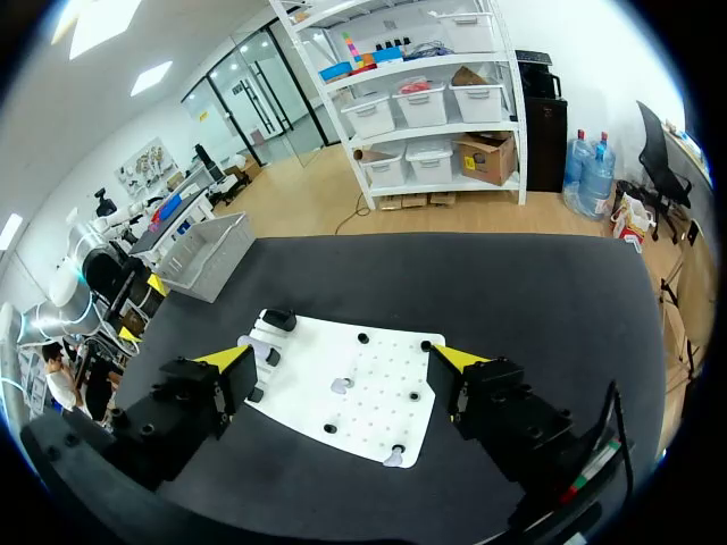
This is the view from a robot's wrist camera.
Measured from the camera, is the grey box at pixel column 210, row 239 farther than point column 153, row 216?
No
which is nearer, point column 528, row 215 or point column 420, row 65
Point column 420, row 65
Which one is less deep in the scene, point column 481, row 390 or point column 459, row 291?
Point column 481, row 390
Point column 528, row 215 and the grey box at pixel column 210, row 239: distance?
Approximately 170.0 cm
